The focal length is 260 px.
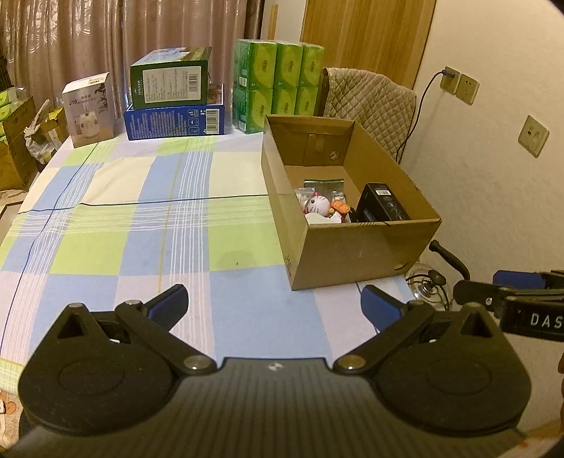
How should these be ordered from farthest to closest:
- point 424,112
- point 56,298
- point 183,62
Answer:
point 424,112 > point 183,62 > point 56,298

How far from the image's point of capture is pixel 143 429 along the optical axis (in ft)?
0.114

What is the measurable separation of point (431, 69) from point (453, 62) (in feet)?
0.372

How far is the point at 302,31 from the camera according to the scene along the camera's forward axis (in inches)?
26.34

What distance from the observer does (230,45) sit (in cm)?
127.3

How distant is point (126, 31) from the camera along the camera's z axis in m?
1.022

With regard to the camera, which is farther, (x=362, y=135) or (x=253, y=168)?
(x=253, y=168)

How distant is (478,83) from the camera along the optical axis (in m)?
0.552

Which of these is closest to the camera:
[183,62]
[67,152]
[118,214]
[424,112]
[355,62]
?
[118,214]

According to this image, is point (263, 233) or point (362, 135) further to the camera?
point (362, 135)

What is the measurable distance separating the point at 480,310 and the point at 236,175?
0.535 m

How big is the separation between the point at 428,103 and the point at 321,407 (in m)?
1.075

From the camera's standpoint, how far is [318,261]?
0.331 meters

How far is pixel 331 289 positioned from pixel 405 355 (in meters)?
0.331

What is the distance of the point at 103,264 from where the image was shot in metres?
0.357

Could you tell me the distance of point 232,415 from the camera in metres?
0.043

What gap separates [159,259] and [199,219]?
0.108 m

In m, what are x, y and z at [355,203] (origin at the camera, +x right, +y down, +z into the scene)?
(0.171, -0.043, 0.540)

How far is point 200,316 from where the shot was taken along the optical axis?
325 millimetres

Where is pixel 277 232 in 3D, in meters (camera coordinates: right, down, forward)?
(0.005, 0.015, 0.446)

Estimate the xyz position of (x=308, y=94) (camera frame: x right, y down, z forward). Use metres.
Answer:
(0.102, -0.391, 0.725)

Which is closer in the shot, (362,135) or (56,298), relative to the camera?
(56,298)

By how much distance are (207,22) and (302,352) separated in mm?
1631
